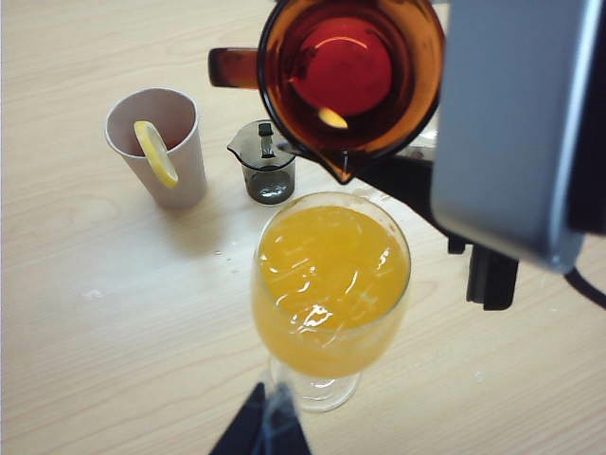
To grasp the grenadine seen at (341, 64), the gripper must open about 3.4 centimetres.
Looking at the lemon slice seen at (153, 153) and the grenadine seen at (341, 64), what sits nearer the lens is the grenadine.
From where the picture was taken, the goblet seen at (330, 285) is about 16.8 centimetres away.
